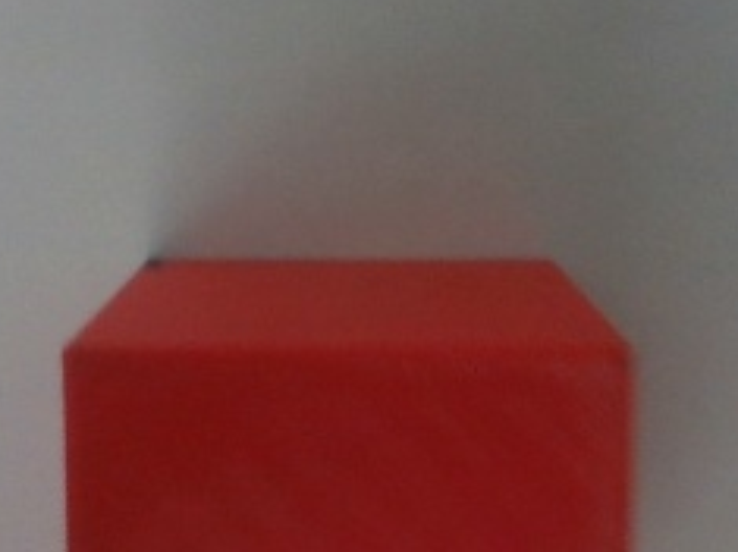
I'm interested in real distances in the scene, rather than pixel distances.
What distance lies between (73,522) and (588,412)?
0.05 metres

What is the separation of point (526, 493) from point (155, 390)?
34 mm

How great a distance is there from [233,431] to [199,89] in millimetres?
54

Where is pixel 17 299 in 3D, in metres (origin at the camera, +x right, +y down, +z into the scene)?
(-0.043, 0.003, 0.173)

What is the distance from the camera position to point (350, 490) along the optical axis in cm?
12.5

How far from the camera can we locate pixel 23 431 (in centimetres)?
17.7

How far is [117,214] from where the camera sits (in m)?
0.17

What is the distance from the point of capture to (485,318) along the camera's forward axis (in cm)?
13.8

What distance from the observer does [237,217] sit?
16.9 cm

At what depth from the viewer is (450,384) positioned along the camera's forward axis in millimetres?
124

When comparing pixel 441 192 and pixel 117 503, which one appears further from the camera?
pixel 441 192

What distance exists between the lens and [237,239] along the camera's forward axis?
0.17m

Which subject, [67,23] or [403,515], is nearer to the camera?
[403,515]

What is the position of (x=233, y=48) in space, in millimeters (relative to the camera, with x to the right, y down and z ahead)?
(-16, -26, 164)

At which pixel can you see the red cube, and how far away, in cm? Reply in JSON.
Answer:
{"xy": [347, 544], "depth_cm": 12.6}

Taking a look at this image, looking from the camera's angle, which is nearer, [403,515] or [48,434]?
[403,515]

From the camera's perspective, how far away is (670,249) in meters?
0.17
